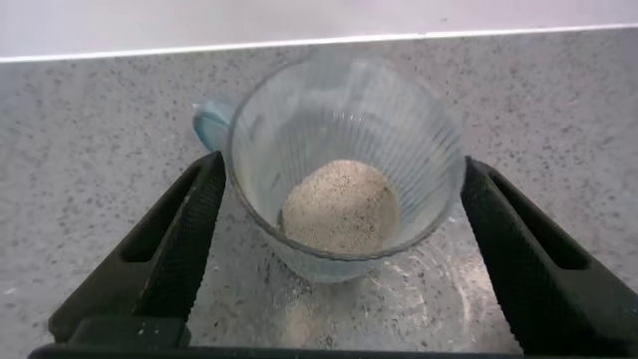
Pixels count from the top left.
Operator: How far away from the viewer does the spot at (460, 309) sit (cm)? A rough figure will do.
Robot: 19 centimetres.
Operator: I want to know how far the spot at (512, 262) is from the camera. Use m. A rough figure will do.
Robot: 0.09 metres.
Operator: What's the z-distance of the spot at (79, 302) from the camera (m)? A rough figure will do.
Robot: 0.06 metres.
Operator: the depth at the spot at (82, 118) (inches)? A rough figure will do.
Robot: 10 inches.
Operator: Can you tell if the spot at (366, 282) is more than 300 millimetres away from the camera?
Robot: Nope.
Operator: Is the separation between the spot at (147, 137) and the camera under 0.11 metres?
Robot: Nope.
